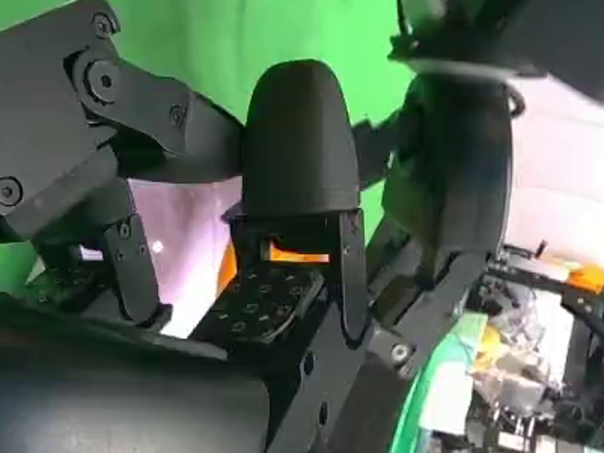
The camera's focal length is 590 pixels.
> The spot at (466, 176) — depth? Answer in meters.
0.214 meters.
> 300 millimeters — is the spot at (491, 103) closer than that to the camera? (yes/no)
Yes.
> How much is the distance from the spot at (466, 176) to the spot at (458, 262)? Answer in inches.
1.2 inches.
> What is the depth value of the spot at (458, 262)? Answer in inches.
8.3 inches.
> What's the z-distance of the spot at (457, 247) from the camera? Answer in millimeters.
213 millimeters.
